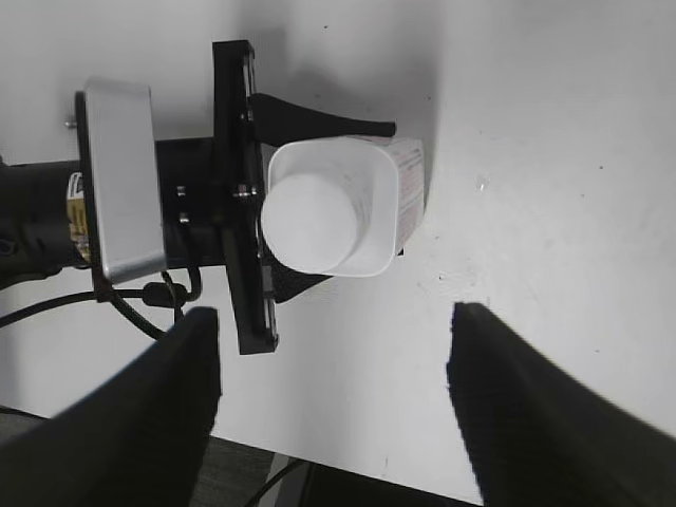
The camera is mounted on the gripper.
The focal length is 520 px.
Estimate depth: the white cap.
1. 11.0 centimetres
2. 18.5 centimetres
2

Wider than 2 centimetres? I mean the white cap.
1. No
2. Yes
2

